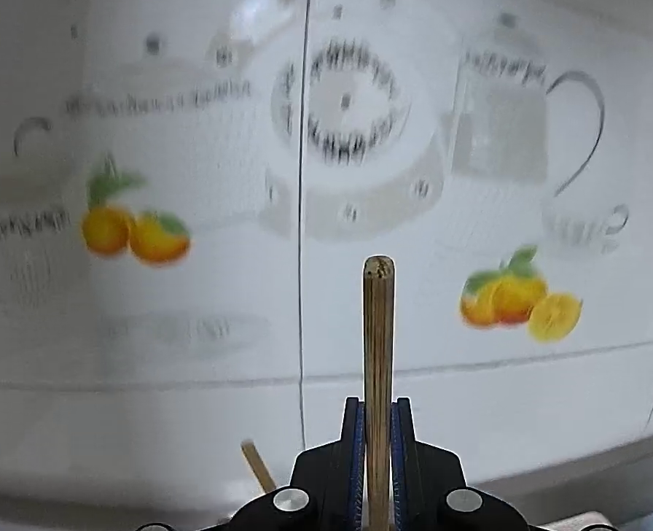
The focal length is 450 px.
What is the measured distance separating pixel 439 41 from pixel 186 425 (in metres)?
0.279

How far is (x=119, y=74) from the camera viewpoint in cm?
20.8

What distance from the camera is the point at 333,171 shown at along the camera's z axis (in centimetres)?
23.9

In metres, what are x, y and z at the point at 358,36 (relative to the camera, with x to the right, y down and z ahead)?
(0.014, -0.124, 0.220)

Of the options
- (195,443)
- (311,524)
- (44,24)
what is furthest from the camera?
(195,443)

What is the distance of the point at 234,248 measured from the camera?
0.243 metres

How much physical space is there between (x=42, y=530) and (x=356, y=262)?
12.20 inches

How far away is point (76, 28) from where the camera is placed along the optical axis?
0.196 m

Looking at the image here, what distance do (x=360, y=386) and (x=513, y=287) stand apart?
11.8 cm

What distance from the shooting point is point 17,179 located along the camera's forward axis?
0.700ft

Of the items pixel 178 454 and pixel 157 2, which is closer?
pixel 157 2

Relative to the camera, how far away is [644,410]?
330mm

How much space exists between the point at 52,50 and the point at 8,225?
4.05 inches

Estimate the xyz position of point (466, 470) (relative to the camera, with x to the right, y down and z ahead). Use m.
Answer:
(0.107, 0.159, 0.311)

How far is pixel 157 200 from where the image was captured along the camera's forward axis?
23.1 centimetres

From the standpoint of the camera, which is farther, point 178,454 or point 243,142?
point 178,454

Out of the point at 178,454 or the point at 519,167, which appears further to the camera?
the point at 178,454

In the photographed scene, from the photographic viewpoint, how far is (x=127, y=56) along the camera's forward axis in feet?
0.677

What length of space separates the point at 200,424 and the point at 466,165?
0.229m

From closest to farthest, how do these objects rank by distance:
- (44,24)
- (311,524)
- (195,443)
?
(311,524) → (44,24) → (195,443)

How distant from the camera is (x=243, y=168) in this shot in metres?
0.232

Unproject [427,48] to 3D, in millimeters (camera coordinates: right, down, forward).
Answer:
(53, -122, 226)

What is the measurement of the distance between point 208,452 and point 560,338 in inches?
10.26
